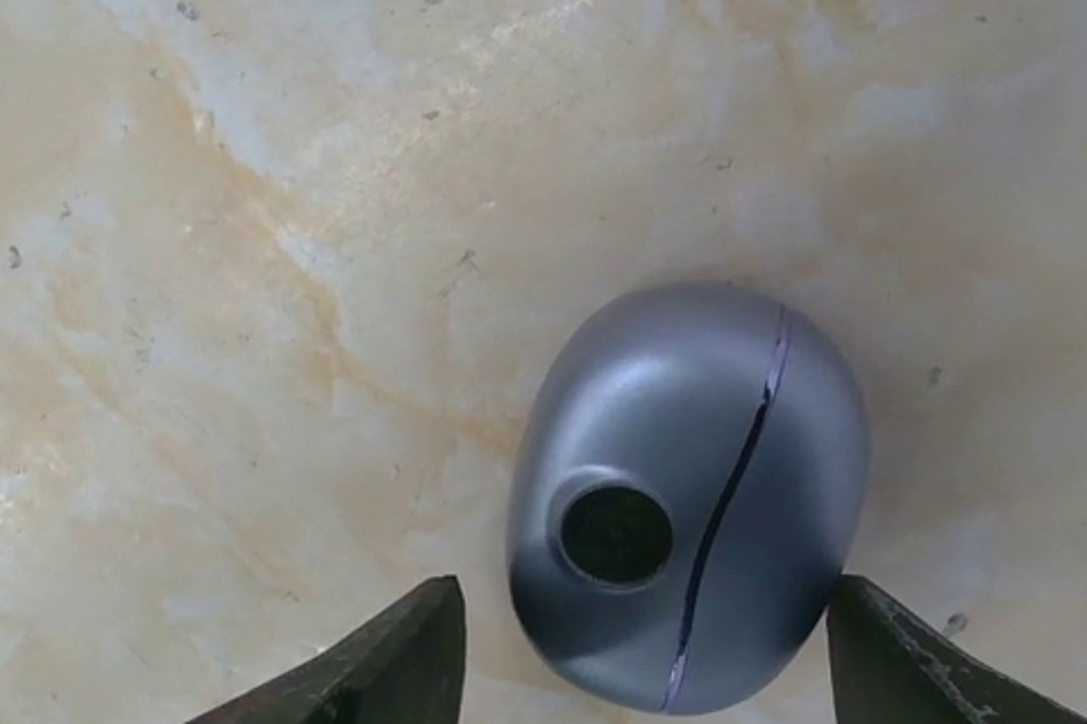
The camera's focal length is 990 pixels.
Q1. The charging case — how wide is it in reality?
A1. 48 millimeters.

